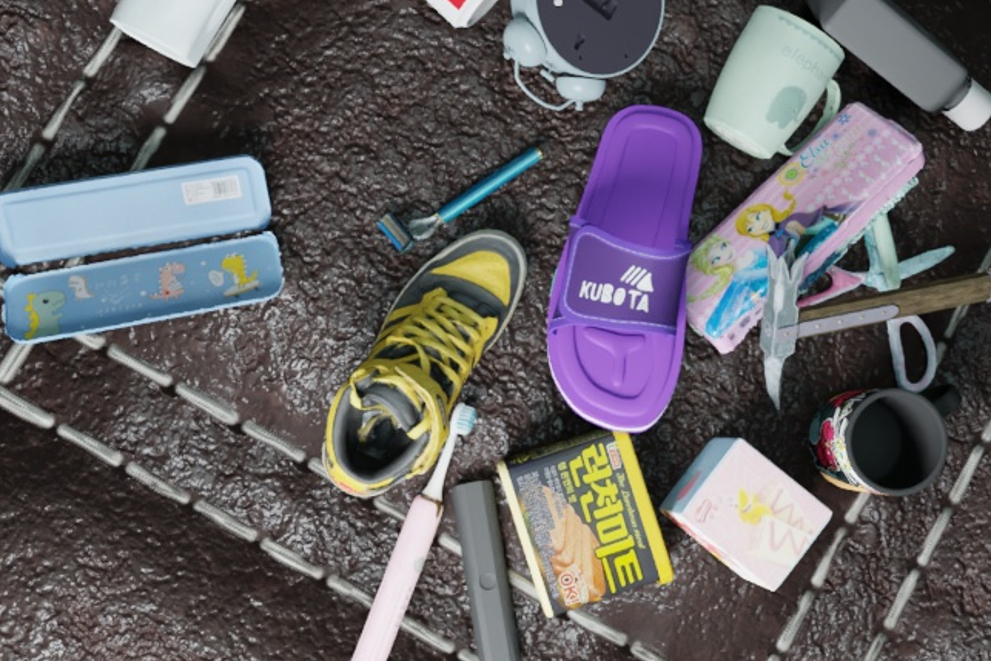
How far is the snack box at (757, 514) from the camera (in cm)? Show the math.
Opposite edges: (689, 465), (803, 556)
Physical size across the view: about 11.4 cm
Size in the image = sqrt((803 - 689)^2 + (556 - 465)^2) = 146 px
Focal length: about 1410 px
Distance from the camera = focal length * physical size / size in the image = 1410 * 11.4 / 146 = 110.1 cm
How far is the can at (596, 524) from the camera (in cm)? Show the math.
Opposite edges: (560, 442), (609, 595)
Physical size across the view: about 12.6 cm
Size in the image = sqrt((609 - 560)^2 + (595 - 442)^2) = 161 px
Distance from the camera = focal length * physical size / size in the image = 1410 * 12.6 / 161 = 110.3 cm
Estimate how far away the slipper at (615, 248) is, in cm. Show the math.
Opposite edges: (641, 104), (612, 430)
Physical size across the view: about 25.1 cm
Size in the image = sqrt((641 - 612)^2 + (430 - 104)^2) = 327 px
Distance from the camera = focal length * physical size / size in the image = 1410 * 25.1 / 327 = 108.2 cm
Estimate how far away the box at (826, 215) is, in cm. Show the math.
Opposite edges: (692, 328), (902, 126)
Physical size across the view: about 23.7 cm
Size in the image = sqrt((902 - 692)^2 + (328 - 126)^2) = 291 px
Distance from the camera = focal length * physical size / size in the image = 1410 * 23.7 / 291 = 114.8 cm
